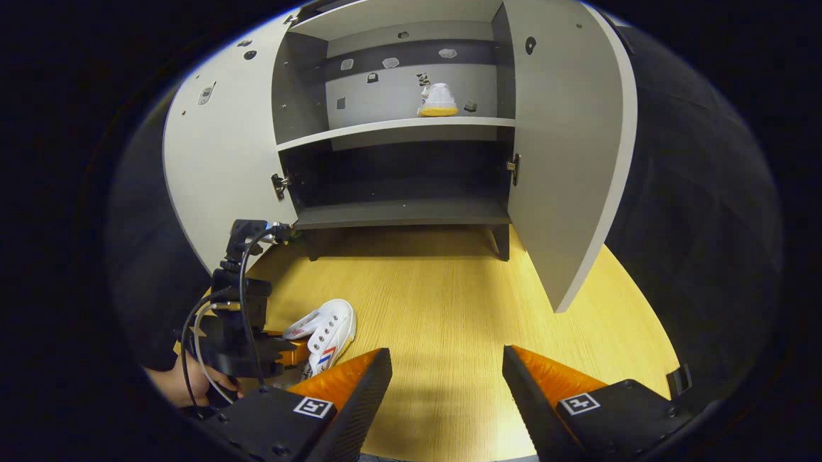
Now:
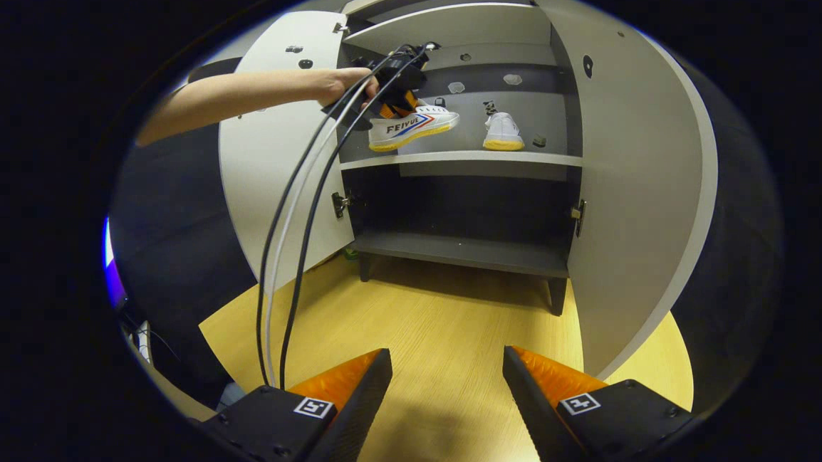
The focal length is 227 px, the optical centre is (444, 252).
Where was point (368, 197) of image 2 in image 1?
[306, 174]
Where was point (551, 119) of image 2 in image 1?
[483, 87]
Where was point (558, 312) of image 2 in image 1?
[506, 257]
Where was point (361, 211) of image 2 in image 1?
[300, 189]
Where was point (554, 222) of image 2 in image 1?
[491, 175]
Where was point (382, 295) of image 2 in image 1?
[336, 270]
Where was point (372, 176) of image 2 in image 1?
[307, 153]
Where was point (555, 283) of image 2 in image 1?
[498, 230]
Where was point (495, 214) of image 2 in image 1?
[430, 178]
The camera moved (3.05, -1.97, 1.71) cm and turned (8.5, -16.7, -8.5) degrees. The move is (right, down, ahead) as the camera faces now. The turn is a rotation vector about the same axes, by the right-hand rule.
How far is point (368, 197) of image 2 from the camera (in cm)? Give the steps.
In image 1: (306, 174)
Lens distortion: too large to triangulate
Depth ~ 53.5 cm
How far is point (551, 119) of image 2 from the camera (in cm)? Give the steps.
In image 1: (483, 87)
Lens distortion: too large to triangulate
Depth ~ 43.9 cm
